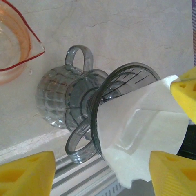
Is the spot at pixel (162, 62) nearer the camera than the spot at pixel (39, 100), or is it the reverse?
spot at pixel (39, 100)
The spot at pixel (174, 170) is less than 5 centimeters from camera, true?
No.
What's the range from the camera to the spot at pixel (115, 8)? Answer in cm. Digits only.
35.6
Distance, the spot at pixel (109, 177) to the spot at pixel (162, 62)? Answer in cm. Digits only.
35.5
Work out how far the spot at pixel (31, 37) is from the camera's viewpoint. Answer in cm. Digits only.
25.7
